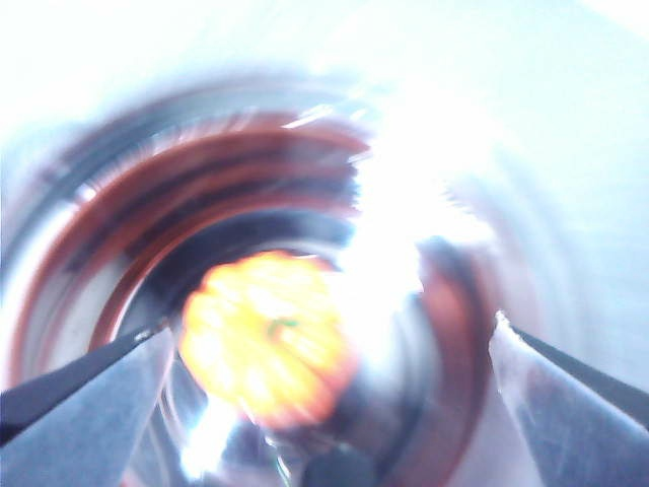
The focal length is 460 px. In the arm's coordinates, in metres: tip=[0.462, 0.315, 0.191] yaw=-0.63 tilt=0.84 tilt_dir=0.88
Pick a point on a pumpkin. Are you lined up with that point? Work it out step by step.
Pumpkin: at (265, 347)
Where the gripper would land if lowered straight down: (316, 382)
Offset right in the image ≈ -0.024 m
Offset up in the image ≈ 0.014 m
Image right, in the arm's axes = (cos(yaw), sin(yaw)) = (cos(-0.63), sin(-0.63)) = (0.808, -0.589)
Image up, in the arm's axes = (-sin(yaw), cos(yaw)) = (0.589, 0.808)
Move = offset right × image right + offset up × image up = -0.024 × (0.808, -0.589) + 0.014 × (0.589, 0.808) = (-0.011, 0.025) m
Goal = tip + move = (0.462, 0.315) + (-0.011, 0.025) = (0.451, 0.340) m
Distance to move = √((-0.011)² + 0.025²) = 0.027 m
Lined up (within 0.02 m)? 0.027 ≥ 0.02, so no
